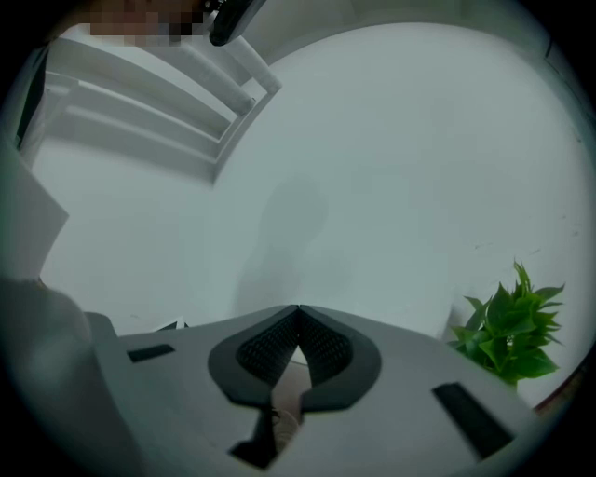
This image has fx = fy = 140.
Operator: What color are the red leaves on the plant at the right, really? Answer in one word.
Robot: Green
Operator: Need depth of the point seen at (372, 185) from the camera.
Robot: 34 centimeters
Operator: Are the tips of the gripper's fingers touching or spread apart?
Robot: Touching at the tips
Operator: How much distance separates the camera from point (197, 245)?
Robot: 60 centimeters
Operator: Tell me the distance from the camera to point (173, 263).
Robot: 49 centimeters
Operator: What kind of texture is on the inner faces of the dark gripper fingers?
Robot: A fine grid of bumps
